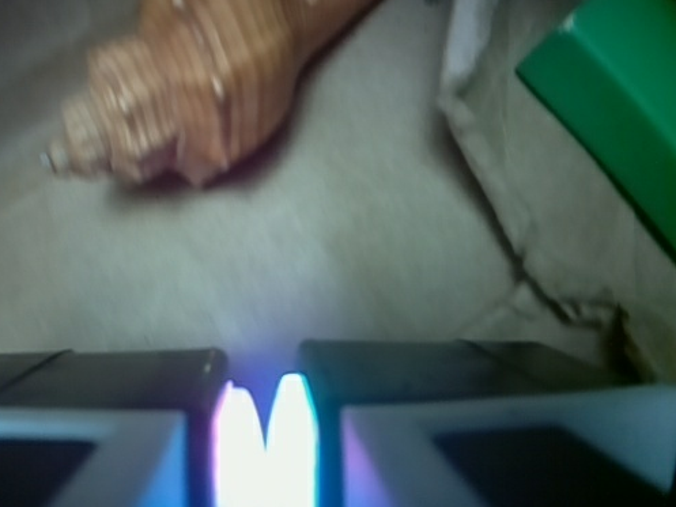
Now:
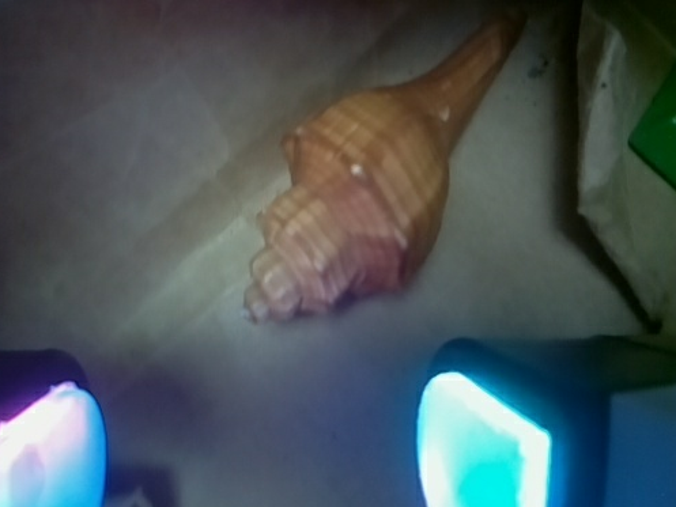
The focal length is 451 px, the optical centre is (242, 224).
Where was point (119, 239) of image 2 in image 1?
out of view
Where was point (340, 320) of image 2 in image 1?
[177, 215]
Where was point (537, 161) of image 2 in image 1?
[418, 81]
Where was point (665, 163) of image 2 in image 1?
[552, 90]
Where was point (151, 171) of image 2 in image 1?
[0, 26]
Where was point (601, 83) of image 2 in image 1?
out of view
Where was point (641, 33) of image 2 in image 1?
out of view
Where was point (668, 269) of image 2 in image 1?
[547, 207]
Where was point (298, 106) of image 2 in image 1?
out of view
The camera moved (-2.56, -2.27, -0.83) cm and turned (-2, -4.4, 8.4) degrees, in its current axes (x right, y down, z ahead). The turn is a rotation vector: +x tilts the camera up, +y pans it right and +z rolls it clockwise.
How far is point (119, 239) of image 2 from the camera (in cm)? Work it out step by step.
Match in image 1: out of view, so can't triangulate
Depth by eye ≈ 9.4 cm
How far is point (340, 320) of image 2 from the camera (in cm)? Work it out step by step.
Match in image 1: (177, 215)
Lens distortion: small
Corrected for the turn = (177, 215) rotated by (2, 4.4, -8.4) degrees = (210, 206)
Shift in x = 210 − 340 = -130 px
Pixels from centre = 210 − 242 = -32 px
Depth = (focal length × move right − pixels from centre × move ahead) / shift = (451 × (-2.56) − (-32) × (-0.83)) / (-130) = (-1154.56 − 26.56) / (-130) = -1181.12 / (-130) = 9.1 cm
